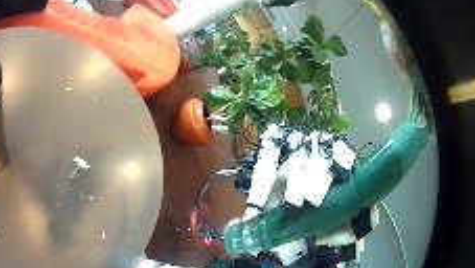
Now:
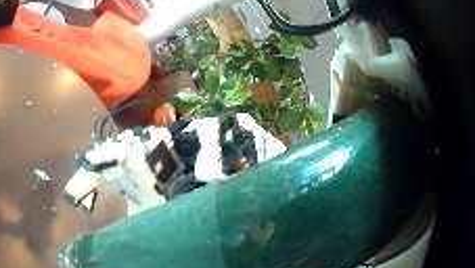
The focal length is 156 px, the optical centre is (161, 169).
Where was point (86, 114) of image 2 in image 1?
[128, 103]
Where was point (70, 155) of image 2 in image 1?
[110, 144]
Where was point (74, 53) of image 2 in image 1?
[105, 42]
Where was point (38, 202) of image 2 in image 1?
[76, 190]
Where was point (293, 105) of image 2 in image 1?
[321, 111]
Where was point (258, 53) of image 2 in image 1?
[289, 54]
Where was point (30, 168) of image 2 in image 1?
[68, 155]
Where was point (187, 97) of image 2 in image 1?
[219, 94]
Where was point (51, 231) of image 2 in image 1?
[87, 221]
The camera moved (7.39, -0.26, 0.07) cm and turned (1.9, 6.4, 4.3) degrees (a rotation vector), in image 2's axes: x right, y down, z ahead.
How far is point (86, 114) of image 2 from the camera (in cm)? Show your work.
Match in image 1: (128, 103)
Lens distortion: too large to triangulate
Depth ≈ 55.8 cm
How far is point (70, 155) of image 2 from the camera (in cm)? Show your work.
Match in image 1: (110, 144)
Lens distortion: too large to triangulate
Depth ≈ 47.1 cm
